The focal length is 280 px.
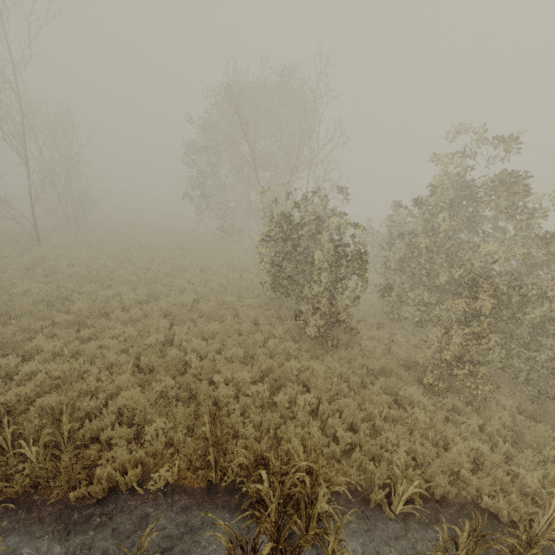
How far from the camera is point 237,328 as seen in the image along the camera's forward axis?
10094 millimetres

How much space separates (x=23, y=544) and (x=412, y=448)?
6.98 m

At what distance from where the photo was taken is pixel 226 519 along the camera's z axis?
4680 mm

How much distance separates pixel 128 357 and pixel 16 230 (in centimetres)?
2311

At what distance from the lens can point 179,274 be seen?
14.1m

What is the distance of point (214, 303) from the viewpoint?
10.9 meters

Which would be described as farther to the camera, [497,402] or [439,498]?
[497,402]

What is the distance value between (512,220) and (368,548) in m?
8.74

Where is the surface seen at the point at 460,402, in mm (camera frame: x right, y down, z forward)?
(4931, 3385, 7496)

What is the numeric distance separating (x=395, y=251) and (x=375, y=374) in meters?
4.71

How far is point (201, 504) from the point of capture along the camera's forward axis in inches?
191

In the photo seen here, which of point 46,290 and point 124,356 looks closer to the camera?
point 124,356

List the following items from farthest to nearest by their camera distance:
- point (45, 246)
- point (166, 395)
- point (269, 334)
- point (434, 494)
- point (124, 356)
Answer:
point (45, 246) → point (269, 334) → point (124, 356) → point (166, 395) → point (434, 494)

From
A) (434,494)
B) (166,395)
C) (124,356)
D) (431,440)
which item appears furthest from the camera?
(124,356)

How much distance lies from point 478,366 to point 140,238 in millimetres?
22060

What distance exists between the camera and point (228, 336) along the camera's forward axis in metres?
10.1

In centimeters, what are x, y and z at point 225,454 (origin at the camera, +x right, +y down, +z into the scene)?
(-108, 366, 573)

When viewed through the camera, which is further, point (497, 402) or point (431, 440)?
point (497, 402)

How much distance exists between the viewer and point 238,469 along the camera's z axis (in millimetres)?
4910

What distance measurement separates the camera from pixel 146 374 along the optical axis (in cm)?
785

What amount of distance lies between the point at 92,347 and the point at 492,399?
10834mm

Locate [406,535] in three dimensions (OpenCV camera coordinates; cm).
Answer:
(216, 432, 465)

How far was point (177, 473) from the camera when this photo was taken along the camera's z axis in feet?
17.4
